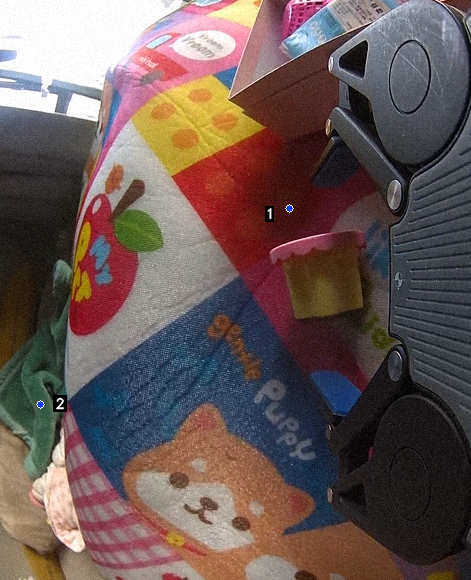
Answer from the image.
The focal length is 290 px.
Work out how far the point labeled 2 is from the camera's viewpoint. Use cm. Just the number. 48.9
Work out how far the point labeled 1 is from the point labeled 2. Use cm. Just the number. 62.2
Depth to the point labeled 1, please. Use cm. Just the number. 20.7
